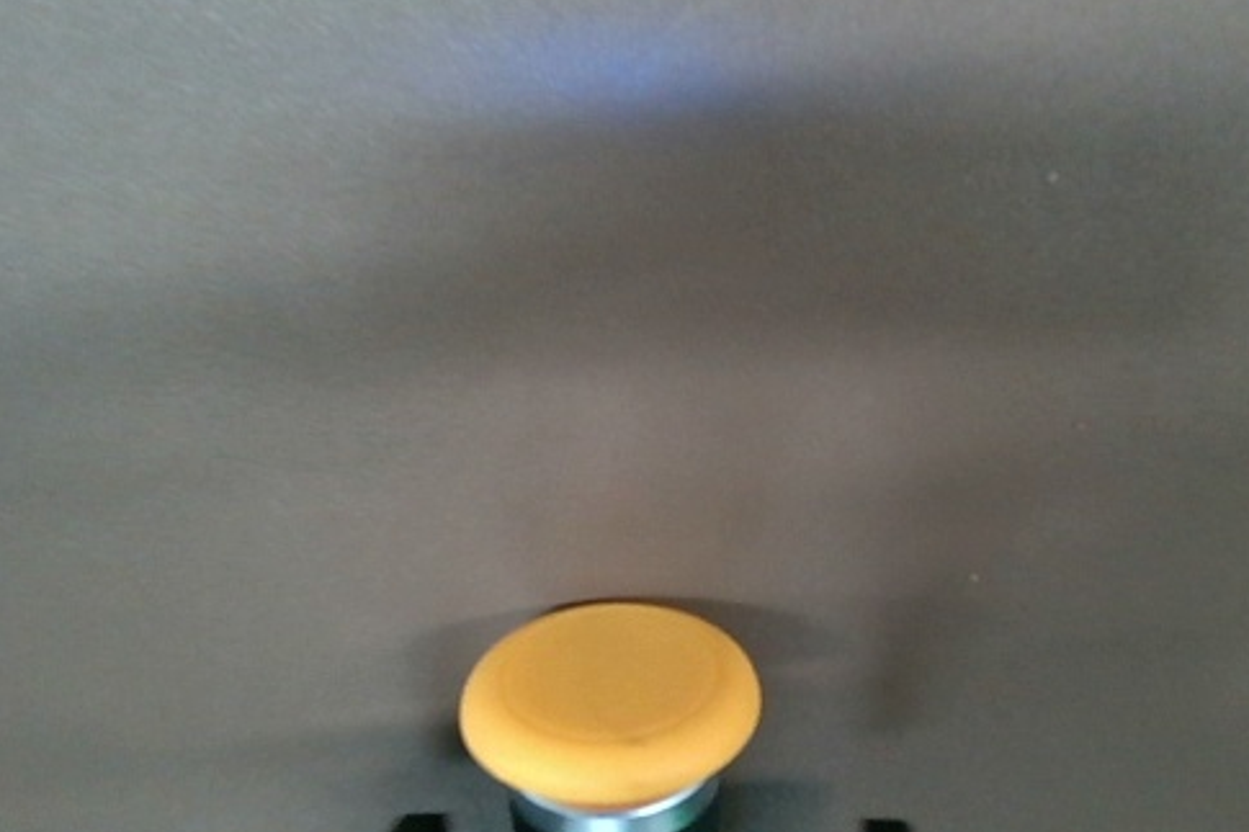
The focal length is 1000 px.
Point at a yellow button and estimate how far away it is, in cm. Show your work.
Position in the image: (603, 707)
Edge pixels: (462, 707), (758, 707)
Size in the image = 758 − 462 = 296 px
Real size ≈ 3.7 cm
Distance = focal length × real size ÷ size in the image = 1000 × 3.7 ÷ 296 = 12.5 cm
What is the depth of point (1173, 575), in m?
0.148
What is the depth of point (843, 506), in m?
0.141
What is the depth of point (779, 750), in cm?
15.8
